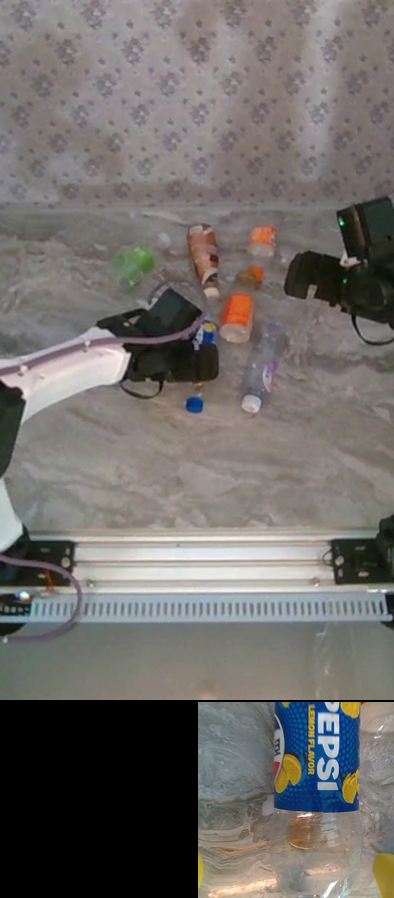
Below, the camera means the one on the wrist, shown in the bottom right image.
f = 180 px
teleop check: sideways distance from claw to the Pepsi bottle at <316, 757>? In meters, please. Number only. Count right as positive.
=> 0.015
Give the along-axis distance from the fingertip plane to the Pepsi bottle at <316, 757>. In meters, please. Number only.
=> 0.025
